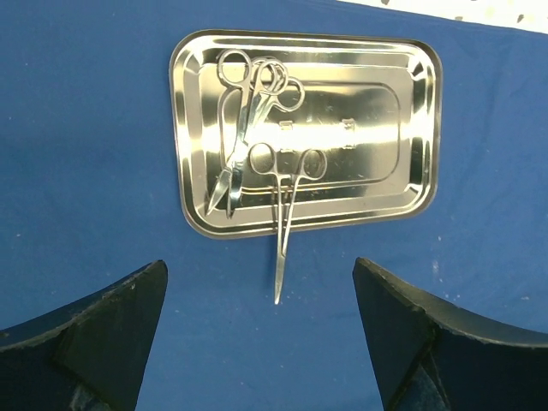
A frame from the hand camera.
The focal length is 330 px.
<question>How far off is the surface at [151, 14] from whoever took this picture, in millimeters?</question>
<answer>248 millimeters.</answer>
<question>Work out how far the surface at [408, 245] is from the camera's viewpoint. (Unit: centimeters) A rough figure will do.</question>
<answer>34 centimeters.</answer>
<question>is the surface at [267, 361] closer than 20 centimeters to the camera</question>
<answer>Nope.</answer>
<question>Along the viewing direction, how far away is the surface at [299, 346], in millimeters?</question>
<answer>326 millimeters.</answer>
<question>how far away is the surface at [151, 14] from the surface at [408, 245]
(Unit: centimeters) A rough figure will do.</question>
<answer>31 centimeters.</answer>
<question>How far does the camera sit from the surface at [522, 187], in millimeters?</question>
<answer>375 millimeters.</answer>
